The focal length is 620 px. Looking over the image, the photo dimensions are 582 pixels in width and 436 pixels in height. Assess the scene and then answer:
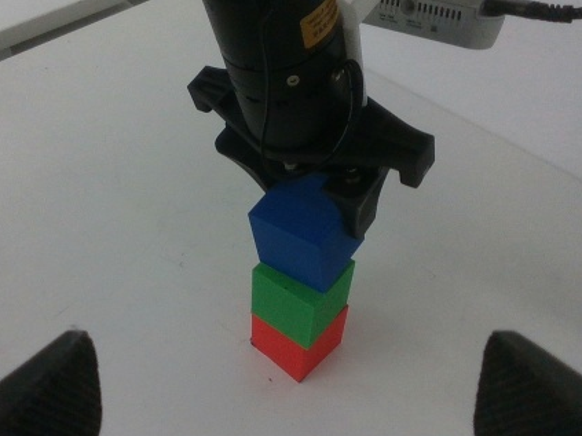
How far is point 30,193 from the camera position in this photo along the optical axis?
58.3 centimetres

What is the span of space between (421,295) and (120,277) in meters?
0.256

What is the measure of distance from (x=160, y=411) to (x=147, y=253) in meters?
0.149

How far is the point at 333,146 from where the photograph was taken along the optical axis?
0.964ft

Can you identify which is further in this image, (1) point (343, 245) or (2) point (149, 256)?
(2) point (149, 256)

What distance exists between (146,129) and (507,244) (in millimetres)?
376

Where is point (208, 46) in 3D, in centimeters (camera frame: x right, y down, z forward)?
(-10.3, -21.4, 77.1)

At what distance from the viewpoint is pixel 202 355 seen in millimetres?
478

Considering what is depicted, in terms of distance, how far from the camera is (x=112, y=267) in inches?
20.84

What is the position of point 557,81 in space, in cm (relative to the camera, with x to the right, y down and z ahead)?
(25.2, -12.9, 60.7)

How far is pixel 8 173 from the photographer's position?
1.962ft

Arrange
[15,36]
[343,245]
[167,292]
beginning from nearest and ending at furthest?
1. [343,245]
2. [167,292]
3. [15,36]

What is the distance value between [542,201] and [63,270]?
45.5 centimetres

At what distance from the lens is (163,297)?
0.511m

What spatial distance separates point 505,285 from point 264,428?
0.248 meters

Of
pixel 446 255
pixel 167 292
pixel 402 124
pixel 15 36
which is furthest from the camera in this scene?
pixel 15 36

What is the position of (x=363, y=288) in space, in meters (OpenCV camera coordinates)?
(0.062, 0.060, 0.534)

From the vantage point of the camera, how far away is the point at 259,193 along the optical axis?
0.605 metres

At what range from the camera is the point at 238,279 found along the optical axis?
0.528m

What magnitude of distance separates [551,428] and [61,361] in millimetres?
76

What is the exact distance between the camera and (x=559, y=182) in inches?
25.44

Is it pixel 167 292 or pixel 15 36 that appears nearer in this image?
pixel 167 292
